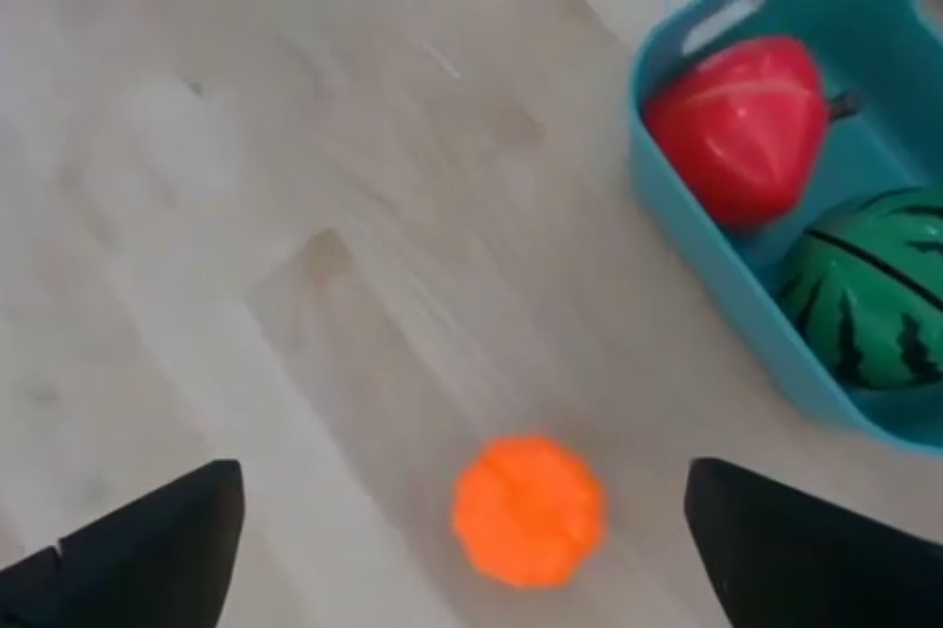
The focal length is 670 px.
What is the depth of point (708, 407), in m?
0.25
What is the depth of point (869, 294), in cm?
19.7
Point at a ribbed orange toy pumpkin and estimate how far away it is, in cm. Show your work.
Position in the image: (526, 517)
Edge pixels: (479, 571), (572, 455)
Apparent size = √((572 - 479)² + (571 - 455)²) = 149 px
Real size ≈ 5.2 cm
Distance = focal length × real size / apparent size = 670 × 5.2 / 149 = 23.4 cm
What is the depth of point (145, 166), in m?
0.31
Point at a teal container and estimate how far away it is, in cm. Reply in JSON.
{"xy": [935, 133], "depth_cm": 22.8}
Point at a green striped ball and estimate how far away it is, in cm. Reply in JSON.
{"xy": [898, 290], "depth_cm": 19.3}
